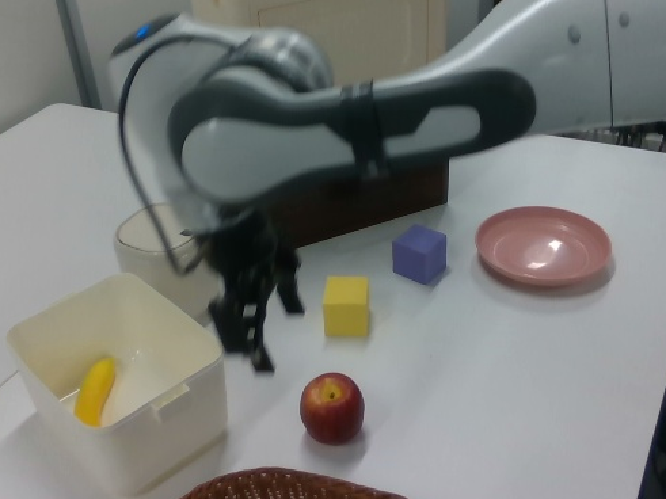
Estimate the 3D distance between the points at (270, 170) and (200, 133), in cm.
5.5
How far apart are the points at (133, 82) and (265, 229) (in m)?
0.18
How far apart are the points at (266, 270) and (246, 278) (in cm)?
3.9
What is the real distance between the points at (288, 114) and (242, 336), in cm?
26.4
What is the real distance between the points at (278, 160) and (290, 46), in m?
0.12
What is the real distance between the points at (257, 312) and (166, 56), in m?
0.26
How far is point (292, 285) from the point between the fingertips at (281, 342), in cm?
5.9
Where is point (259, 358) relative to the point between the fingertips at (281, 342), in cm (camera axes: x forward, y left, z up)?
-5.6, 2.0, -0.6
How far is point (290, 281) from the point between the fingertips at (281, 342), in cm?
6.3
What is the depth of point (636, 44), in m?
0.54
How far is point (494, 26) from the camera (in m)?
0.56
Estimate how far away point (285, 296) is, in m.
0.86
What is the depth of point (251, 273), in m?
0.78
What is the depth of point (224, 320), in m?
0.75
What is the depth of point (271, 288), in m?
0.81
